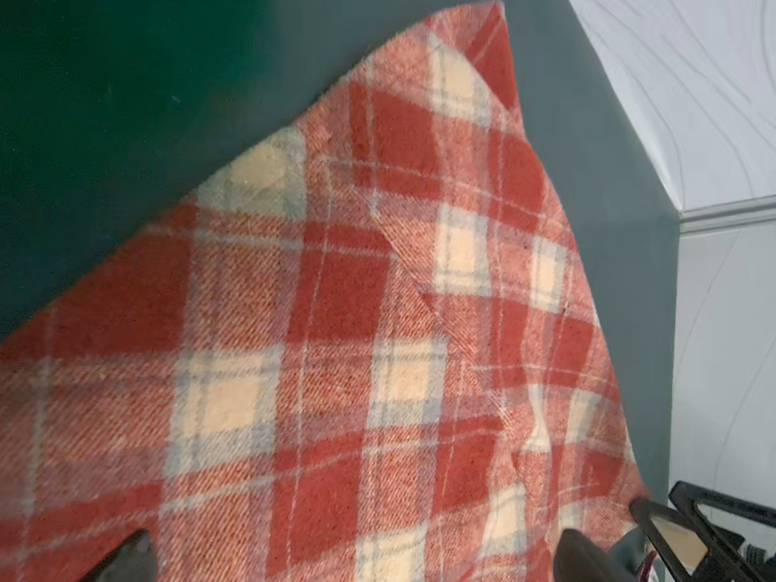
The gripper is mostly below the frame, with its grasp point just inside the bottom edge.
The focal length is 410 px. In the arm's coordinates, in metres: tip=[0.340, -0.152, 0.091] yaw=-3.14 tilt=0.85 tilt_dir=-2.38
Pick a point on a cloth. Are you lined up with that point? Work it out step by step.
Cloth: at (317, 388)
Spot straight below the gripper: (218, 488)
Gap right in the image ≈ 0.043 m
Gap up in the image ≈ 0.034 m
Image right, in the arm's axes = (cos(yaw), sin(yaw)) = (cos(-3.14), sin(-3.14)) = (-1.000, -0.002)
Image up, in the arm's axes = (-sin(yaw), cos(yaw)) = (0.002, -1.000)
Move = gap right × image right + gap up × image up = 0.043 × (-1.000, -0.002) + 0.034 × (0.002, -1.000) = (-0.043, -0.034) m
New position = tip + move = (0.340, -0.152) + (-0.043, -0.034) = (0.297, -0.186) m
Distance to move = √((-0.043)² + (-0.034)²) = 0.055 m
Lined up (within 0.02 m)? 0.055 ≥ 0.02, so no
